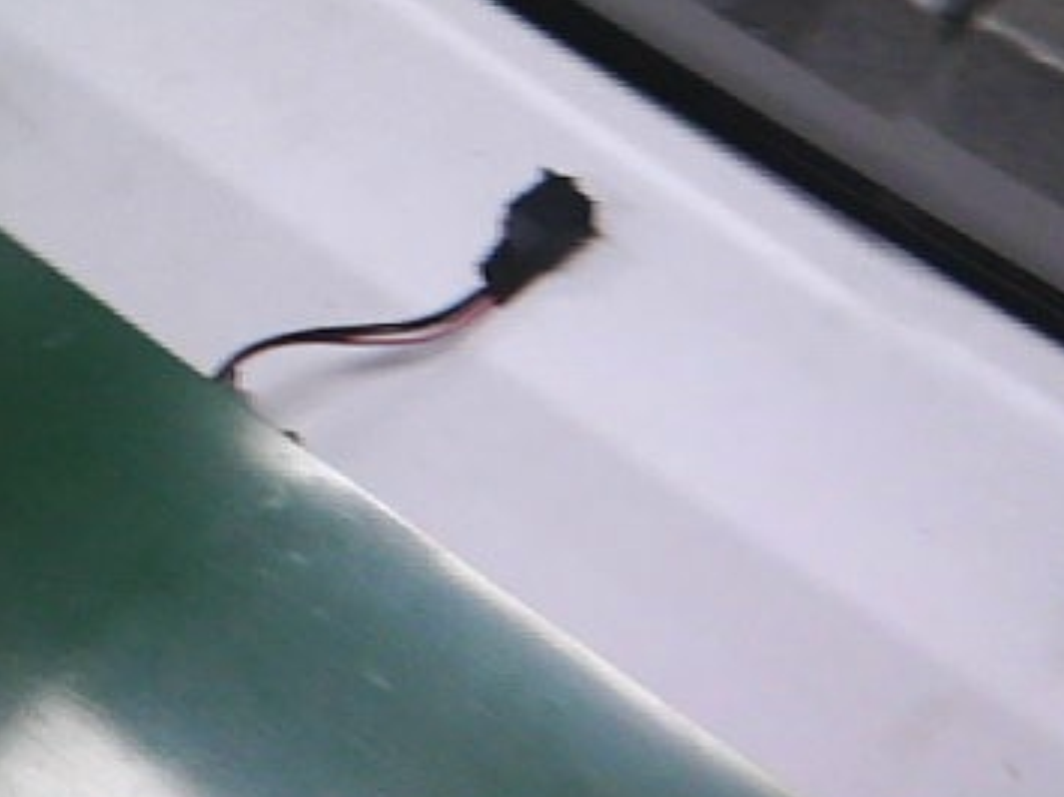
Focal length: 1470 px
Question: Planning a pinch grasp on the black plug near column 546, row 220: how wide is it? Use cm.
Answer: 2.1

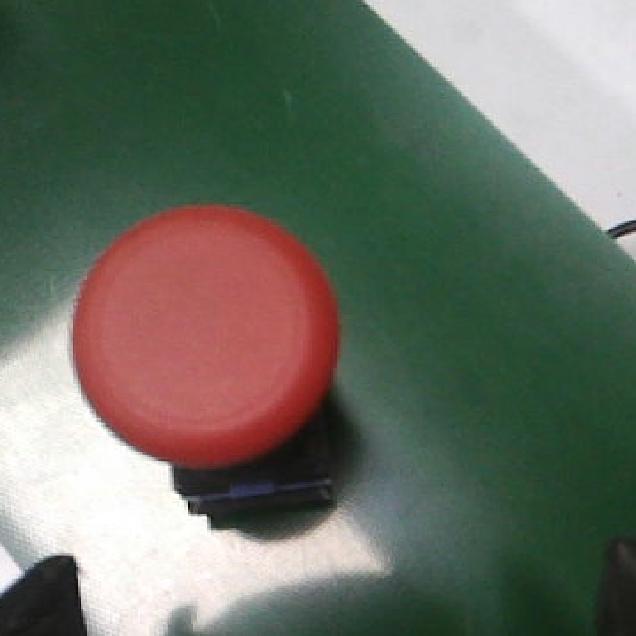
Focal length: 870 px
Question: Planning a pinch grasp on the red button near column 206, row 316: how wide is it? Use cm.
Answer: 3.7

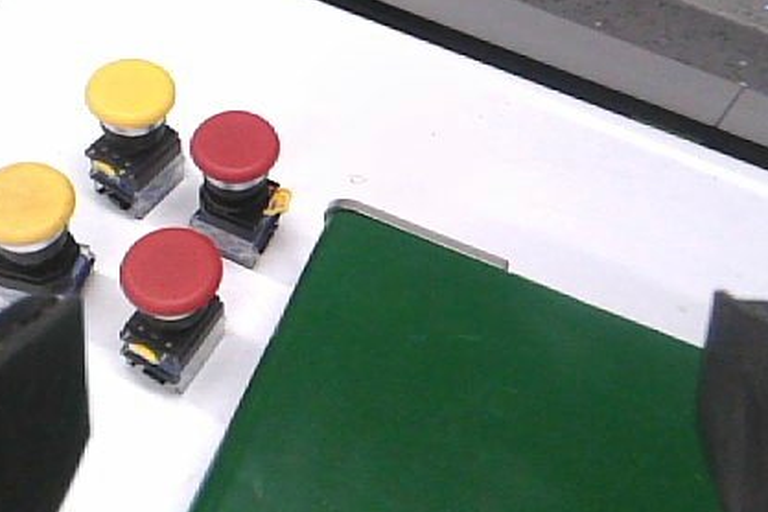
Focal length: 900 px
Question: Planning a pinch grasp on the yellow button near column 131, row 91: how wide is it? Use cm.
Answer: 3.6

